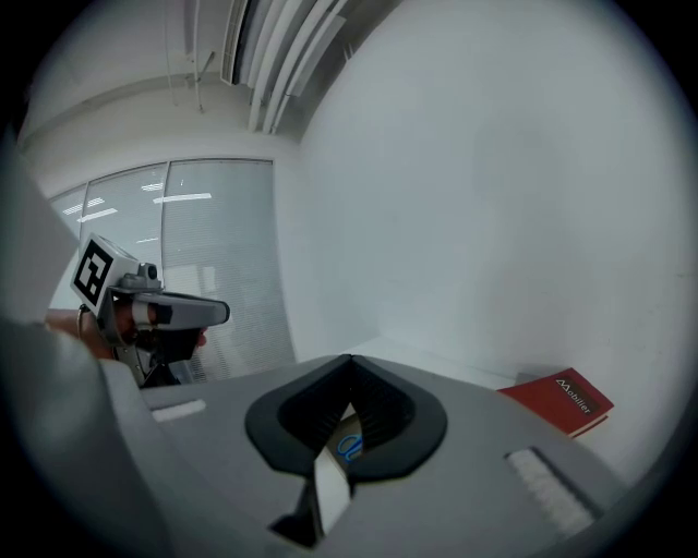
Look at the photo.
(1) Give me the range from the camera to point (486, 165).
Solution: 323 millimeters
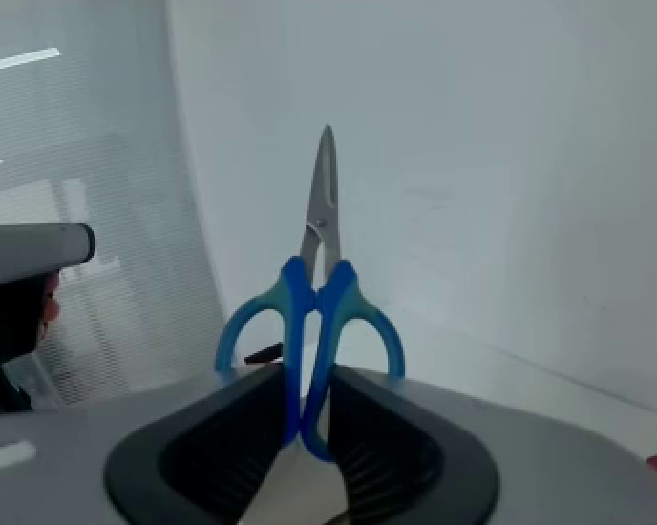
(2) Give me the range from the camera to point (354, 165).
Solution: 688 millimeters
